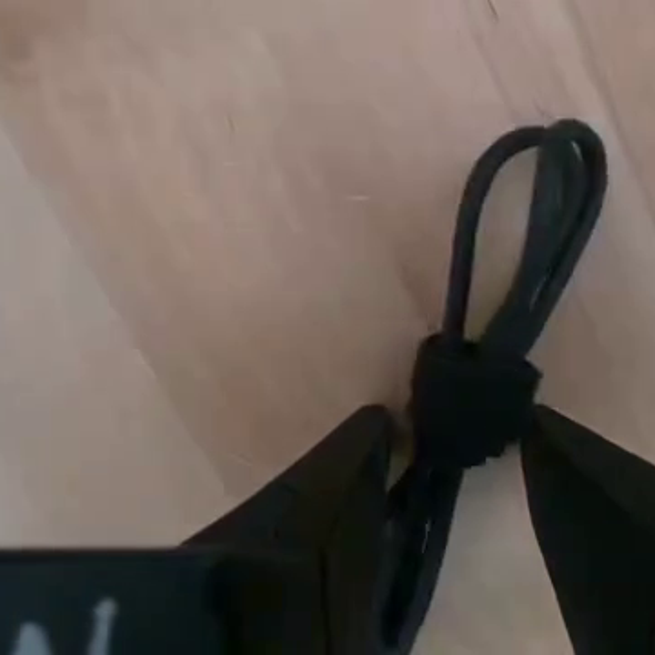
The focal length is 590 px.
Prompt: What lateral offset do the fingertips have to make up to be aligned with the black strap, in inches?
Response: right: 0.1 inches

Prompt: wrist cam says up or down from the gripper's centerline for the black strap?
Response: up

